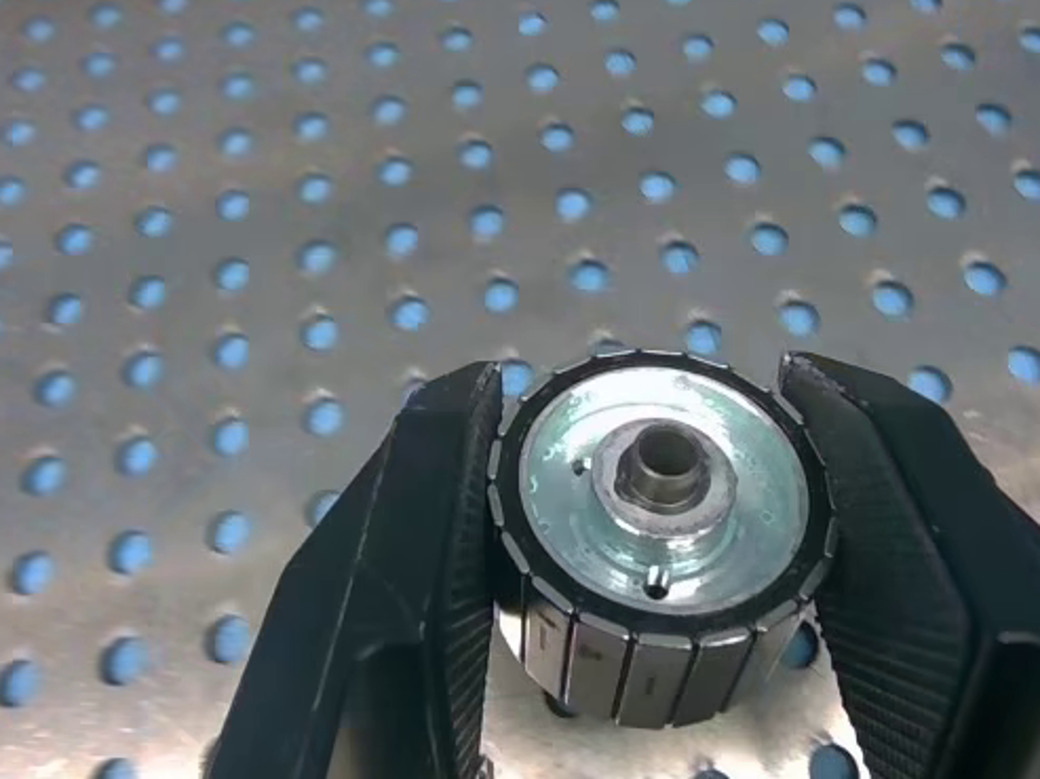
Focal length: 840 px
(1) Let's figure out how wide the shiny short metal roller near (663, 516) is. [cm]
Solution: about 3.3 centimetres
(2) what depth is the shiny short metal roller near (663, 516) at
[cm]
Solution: about 7.9 centimetres
